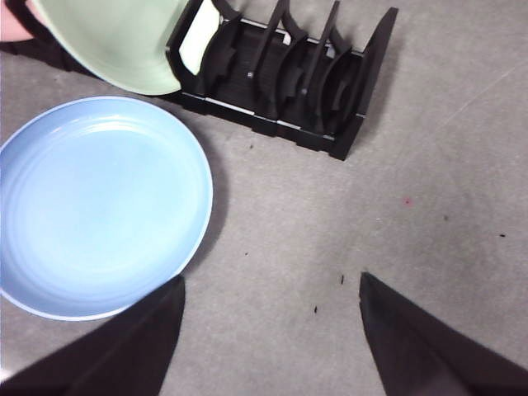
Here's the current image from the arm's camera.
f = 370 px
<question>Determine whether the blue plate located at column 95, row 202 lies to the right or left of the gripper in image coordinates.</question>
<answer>Left</answer>
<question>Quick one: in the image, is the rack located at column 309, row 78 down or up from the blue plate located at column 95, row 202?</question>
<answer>Up</answer>
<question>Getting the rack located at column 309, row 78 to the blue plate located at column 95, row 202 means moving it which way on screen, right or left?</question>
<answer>Left</answer>
